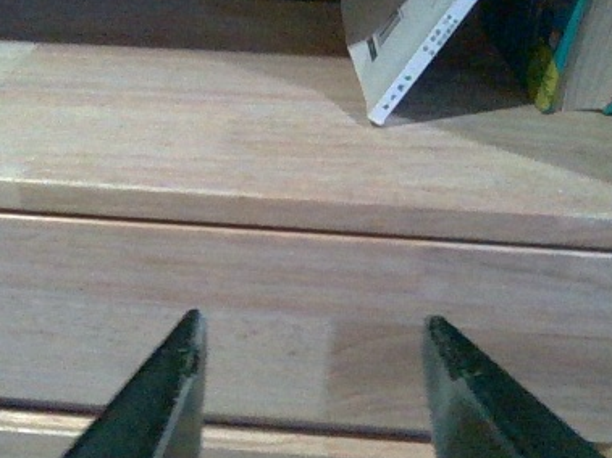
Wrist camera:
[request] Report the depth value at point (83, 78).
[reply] Looks like 37.7 centimetres.
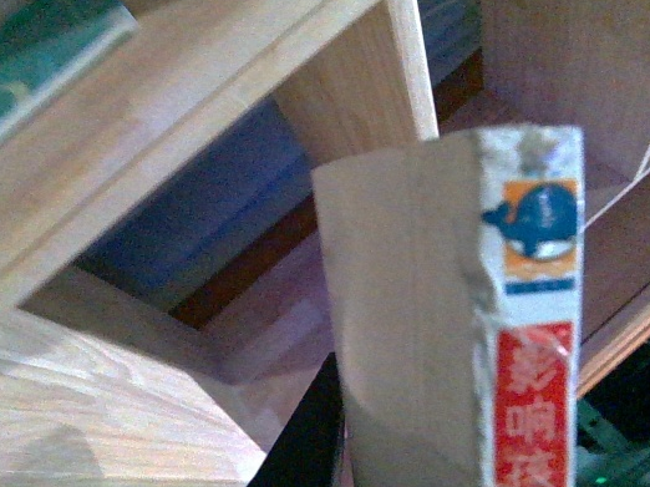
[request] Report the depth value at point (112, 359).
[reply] Looks like 47.3 centimetres.
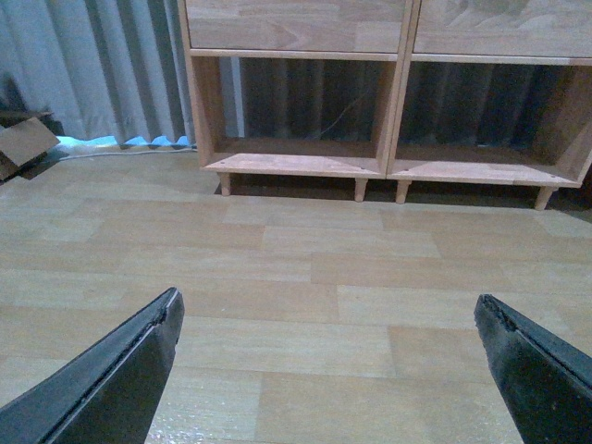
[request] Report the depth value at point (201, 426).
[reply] Looks like 59.8 centimetres.
